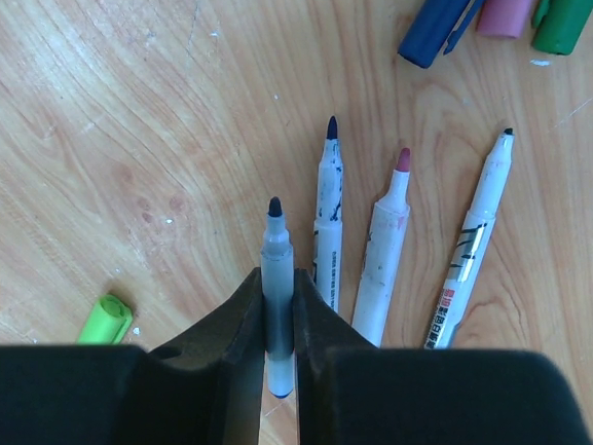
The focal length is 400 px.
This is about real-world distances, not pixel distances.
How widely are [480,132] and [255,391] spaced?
11.0 cm

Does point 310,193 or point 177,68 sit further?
point 310,193

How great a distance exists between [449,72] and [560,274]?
100 mm

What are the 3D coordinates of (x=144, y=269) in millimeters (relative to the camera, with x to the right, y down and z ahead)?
(-56, 18, 148)

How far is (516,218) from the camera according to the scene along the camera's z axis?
0.498 feet

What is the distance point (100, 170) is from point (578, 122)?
6.44 inches

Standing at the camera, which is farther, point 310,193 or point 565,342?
point 565,342

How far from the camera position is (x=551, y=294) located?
0.169m

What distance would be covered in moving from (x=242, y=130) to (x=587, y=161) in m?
0.125

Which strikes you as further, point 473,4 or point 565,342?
point 565,342

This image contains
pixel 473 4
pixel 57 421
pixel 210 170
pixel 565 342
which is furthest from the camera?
pixel 565 342

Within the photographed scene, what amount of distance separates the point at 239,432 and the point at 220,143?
8.7cm

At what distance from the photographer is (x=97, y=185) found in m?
0.133

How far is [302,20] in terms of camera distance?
0.386 ft

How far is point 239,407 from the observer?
0.076 metres

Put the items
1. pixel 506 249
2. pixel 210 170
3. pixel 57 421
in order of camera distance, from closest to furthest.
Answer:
1. pixel 57 421
2. pixel 210 170
3. pixel 506 249

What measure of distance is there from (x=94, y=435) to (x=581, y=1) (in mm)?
149

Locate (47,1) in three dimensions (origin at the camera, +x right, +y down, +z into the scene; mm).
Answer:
(-69, -61, 110)

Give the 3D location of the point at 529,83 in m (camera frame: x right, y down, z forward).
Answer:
(0.077, -0.046, 0.131)

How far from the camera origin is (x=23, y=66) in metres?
0.117

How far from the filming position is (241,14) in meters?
0.116

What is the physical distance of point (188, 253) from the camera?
147 millimetres

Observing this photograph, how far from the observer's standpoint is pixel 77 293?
15.0 centimetres
